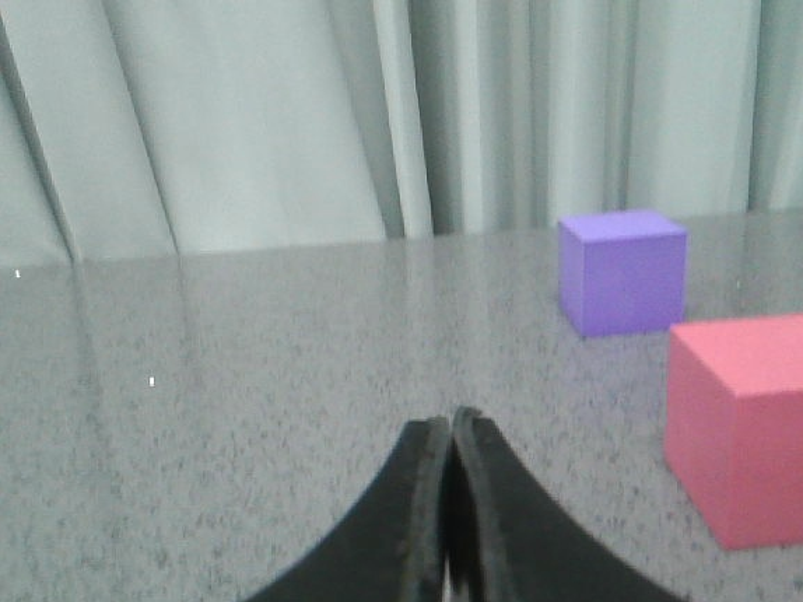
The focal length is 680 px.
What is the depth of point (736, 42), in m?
0.616
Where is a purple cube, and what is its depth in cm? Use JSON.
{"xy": [621, 280], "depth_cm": 39.8}
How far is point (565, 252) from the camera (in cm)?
43.4
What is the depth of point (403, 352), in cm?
40.7
